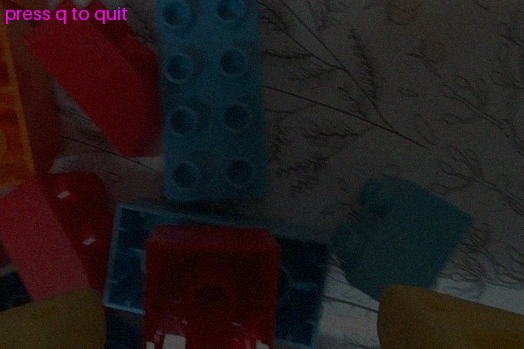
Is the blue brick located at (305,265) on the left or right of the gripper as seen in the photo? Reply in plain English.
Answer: Right.
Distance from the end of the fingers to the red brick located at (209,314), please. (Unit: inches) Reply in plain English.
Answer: Approximately 0.5 inches.
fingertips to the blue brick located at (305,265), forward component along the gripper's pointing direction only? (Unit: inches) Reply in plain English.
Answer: 1.1 inches forward.
